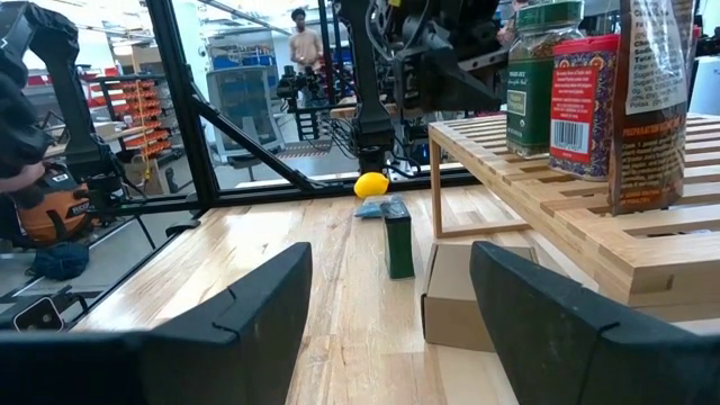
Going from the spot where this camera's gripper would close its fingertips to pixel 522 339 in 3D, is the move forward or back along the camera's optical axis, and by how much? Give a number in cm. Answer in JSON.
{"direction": "back", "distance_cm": 2.9}

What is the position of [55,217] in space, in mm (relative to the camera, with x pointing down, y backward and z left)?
(95, -2581, 2177)

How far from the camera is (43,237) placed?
8.428 ft

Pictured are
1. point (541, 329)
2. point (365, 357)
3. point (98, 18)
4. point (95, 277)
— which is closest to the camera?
point (541, 329)

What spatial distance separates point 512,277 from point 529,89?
0.732 feet

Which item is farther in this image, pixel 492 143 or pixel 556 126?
pixel 492 143

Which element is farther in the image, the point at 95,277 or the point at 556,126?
the point at 95,277

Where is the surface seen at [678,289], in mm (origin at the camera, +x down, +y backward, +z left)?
(32, -134, -118)

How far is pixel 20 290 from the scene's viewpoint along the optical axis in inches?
85.29

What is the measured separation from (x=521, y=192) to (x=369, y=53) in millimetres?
520

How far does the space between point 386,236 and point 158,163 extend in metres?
3.87

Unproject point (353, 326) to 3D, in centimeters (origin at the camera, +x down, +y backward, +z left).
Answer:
(12.6, -37.6, 0.7)

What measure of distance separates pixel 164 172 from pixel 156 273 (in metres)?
3.59

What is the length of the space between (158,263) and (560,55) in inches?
22.99

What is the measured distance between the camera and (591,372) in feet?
0.20

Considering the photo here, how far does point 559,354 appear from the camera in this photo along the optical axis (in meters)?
0.07

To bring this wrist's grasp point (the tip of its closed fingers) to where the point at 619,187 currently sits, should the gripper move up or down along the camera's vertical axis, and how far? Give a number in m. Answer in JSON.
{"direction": "up", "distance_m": 0.027}

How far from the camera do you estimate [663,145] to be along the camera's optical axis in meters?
0.17

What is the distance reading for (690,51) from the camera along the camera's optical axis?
6.86 inches

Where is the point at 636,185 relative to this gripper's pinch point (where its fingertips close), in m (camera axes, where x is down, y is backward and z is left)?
(-0.028, -0.060, -0.119)

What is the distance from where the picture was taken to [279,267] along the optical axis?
0.09 m

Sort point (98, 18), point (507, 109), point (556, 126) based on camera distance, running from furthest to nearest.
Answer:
point (98, 18), point (507, 109), point (556, 126)

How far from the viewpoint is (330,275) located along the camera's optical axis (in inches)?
18.79

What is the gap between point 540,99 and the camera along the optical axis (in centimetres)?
26.1

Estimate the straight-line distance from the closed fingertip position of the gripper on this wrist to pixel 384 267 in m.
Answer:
0.38

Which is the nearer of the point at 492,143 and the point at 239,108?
the point at 492,143
